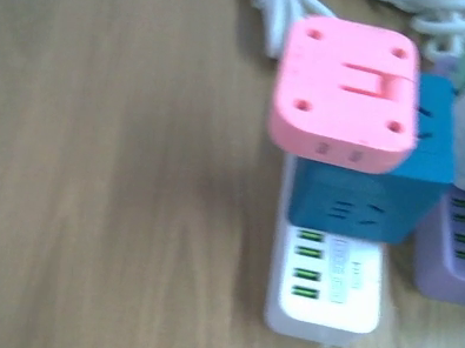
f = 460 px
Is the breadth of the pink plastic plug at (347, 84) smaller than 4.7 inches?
yes
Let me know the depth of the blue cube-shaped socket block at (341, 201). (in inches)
I'd say 8.3 inches.
